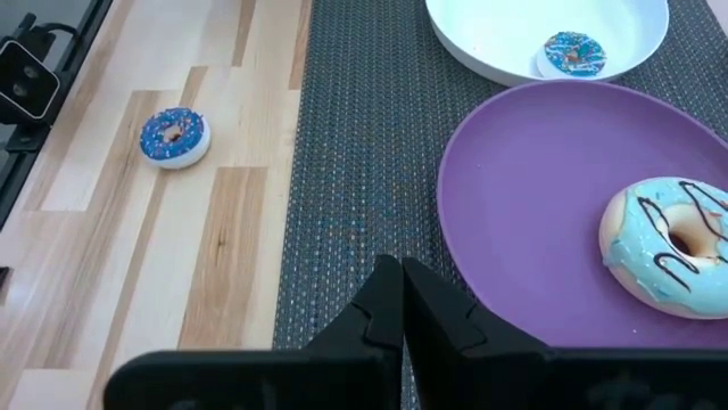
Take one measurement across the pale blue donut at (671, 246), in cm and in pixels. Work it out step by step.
Actual size ≈ 7.7 cm
Edge pixels: (663, 178), (663, 311)
Apparent size = 311 − 178 = 133 px
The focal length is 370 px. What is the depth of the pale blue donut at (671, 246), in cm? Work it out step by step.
Distance = focal length × actual size ÷ apparent size = 370 × 7.7 ÷ 133 = 21.4 cm
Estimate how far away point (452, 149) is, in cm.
24.0
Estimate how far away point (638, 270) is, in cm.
19.9
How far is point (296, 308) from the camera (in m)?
0.224
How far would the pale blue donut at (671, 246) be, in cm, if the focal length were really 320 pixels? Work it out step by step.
Distance = focal length × actual size ÷ apparent size = 320 × 7.7 ÷ 133 = 18.5 cm
